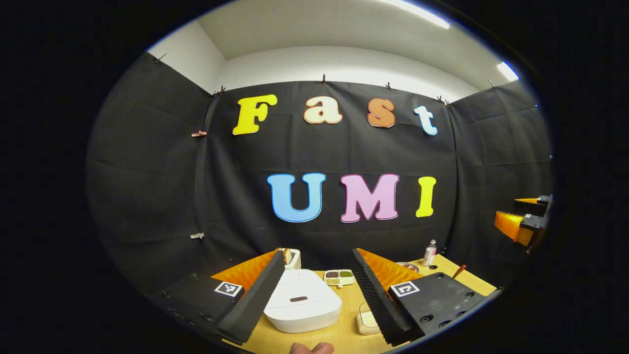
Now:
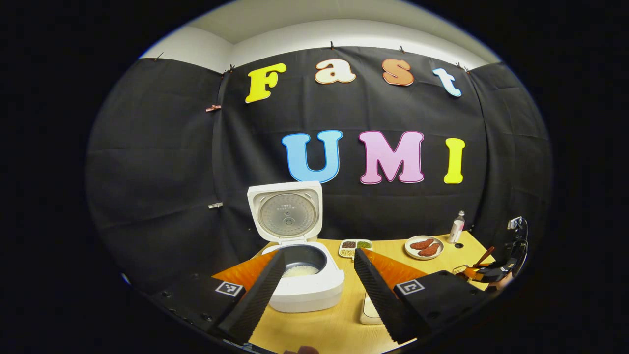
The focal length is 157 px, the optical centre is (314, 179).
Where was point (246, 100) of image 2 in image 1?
[234, 132]
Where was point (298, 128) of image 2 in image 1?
[284, 168]
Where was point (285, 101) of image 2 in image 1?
[273, 138]
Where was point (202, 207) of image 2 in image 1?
[184, 236]
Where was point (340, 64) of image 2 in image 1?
[329, 103]
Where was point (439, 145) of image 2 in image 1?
[412, 185]
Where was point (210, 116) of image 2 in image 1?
[195, 143]
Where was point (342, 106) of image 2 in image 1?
[327, 149]
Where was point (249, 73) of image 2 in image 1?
[239, 101]
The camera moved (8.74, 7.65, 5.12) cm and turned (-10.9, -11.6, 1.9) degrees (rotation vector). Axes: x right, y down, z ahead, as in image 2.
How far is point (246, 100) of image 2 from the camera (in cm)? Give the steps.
Same point in image 1: (234, 132)
Lens distortion: too large to triangulate
Depth by eye ≈ 84.0 cm
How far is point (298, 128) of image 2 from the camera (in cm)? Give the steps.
Same point in image 1: (284, 168)
Lens distortion: too large to triangulate
Depth by eye ≈ 82.0 cm
